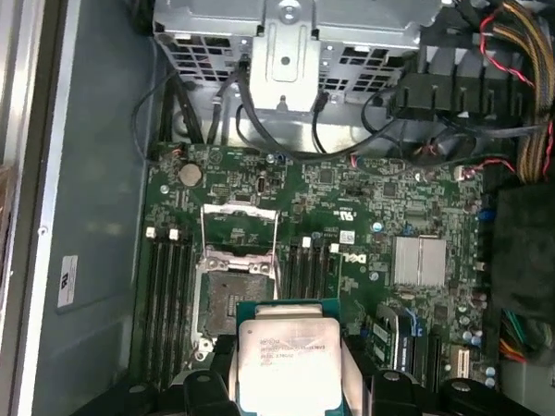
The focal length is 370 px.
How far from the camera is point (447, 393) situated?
0.104m

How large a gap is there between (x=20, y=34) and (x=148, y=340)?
329mm

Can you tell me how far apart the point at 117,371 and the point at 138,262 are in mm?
94

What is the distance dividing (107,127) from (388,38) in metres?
0.209

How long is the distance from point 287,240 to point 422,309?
13.4 cm

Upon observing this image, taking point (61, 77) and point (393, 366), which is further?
point (393, 366)

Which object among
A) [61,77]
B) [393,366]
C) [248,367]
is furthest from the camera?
[393,366]

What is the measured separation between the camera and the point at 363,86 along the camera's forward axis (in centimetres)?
33.5

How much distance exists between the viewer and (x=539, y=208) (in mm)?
260

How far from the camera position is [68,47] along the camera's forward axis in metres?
0.189

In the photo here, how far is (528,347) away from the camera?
0.946ft

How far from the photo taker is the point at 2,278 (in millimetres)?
349

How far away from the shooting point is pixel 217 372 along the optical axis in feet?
0.394

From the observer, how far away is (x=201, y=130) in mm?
355

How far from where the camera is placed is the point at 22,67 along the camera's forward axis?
361 mm

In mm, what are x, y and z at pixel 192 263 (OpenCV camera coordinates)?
(-76, 50, 329)

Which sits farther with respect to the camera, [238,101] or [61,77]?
[238,101]

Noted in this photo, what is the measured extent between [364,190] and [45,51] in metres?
0.257

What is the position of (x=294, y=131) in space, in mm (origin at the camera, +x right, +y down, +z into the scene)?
(16, -73, 351)

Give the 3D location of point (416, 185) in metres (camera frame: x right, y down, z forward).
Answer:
(0.126, -0.021, 0.335)

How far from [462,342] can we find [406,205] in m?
0.131

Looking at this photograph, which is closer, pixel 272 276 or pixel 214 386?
pixel 214 386

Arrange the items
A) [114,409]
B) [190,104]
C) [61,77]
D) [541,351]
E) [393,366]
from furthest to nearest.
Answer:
1. [190,104]
2. [541,351]
3. [393,366]
4. [61,77]
5. [114,409]
